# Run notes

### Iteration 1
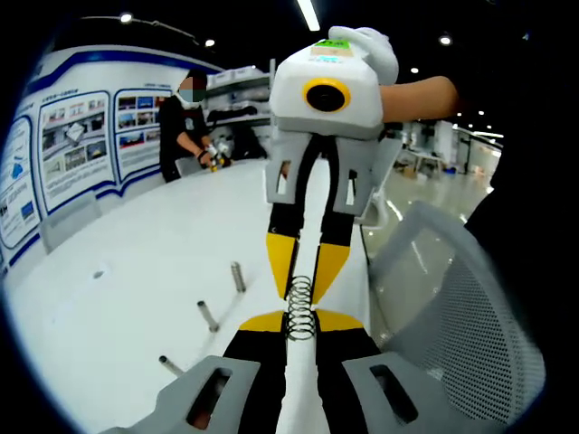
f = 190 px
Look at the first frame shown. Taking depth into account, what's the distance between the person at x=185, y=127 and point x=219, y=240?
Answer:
Somewhere around 125.7 cm.

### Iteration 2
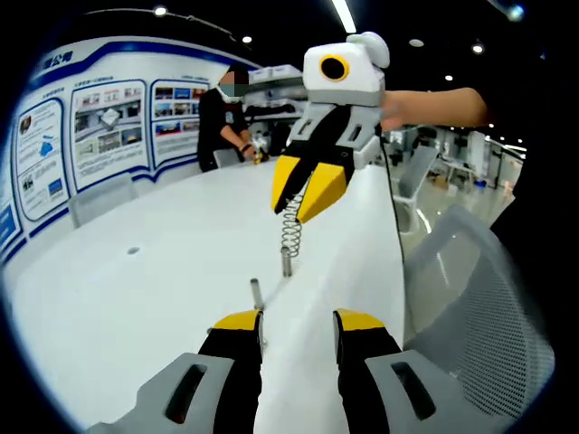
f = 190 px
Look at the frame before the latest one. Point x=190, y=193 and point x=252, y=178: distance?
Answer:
Straight line: 35.8 cm.
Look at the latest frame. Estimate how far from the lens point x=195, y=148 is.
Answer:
Approximately 224.4 cm.
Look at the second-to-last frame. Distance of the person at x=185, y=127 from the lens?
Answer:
Somewhere near 118.3 cm.
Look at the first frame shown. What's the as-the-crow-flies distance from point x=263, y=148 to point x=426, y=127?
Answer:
It's about 461.2 cm.
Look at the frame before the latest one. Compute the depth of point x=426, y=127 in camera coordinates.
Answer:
That's 386.0 cm.
